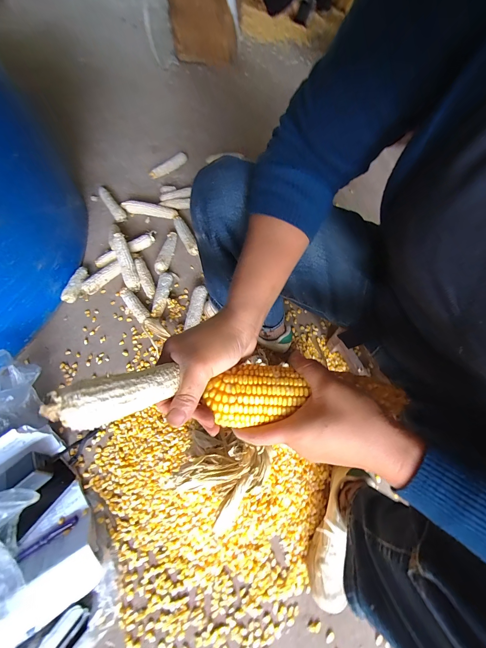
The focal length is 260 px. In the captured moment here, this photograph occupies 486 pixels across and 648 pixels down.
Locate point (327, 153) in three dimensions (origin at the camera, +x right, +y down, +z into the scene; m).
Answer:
(0.080, -0.163, 0.248)

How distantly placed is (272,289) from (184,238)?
0.637 meters

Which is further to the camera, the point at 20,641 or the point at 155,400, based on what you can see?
the point at 20,641

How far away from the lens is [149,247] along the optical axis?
82.3 cm

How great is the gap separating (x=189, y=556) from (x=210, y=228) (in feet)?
2.018

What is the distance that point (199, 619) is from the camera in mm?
479

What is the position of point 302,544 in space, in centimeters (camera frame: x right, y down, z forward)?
(12.3, 45.5, 53.1)

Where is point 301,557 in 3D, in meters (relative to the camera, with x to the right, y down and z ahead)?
(0.119, 0.473, 0.520)

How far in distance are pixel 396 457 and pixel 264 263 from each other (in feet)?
0.640

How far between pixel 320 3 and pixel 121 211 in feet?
7.161

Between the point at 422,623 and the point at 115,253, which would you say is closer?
the point at 422,623

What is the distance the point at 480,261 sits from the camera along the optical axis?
6.68 inches

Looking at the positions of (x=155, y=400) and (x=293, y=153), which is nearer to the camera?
(x=155, y=400)

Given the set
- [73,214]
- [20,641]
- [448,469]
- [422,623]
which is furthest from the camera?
[73,214]

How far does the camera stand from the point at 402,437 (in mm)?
192

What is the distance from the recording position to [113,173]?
1056mm

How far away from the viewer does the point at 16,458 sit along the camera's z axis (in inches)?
21.30

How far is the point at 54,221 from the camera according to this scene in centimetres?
71.4

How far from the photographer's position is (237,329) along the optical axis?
0.776 ft

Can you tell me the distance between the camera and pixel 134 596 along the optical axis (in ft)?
1.601

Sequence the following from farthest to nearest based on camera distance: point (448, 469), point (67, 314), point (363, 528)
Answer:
point (67, 314) → point (363, 528) → point (448, 469)

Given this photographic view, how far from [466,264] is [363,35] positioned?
0.591ft

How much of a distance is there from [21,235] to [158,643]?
2.840 ft
